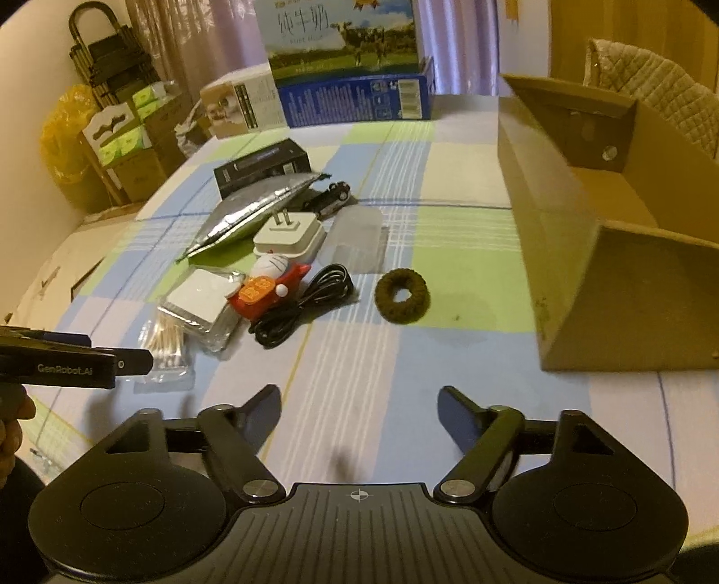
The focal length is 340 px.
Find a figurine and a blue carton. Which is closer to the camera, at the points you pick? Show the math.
Figurine: at (273, 278), depth ~ 27.0 cm
Blue carton: at (390, 96), depth ~ 50.7 cm
Compare the depths: 27.0 < 50.7
Answer: figurine
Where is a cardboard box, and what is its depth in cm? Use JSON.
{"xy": [615, 201], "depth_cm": 32.6}
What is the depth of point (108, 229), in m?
1.124
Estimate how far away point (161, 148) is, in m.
1.032
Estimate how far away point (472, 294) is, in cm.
27.7
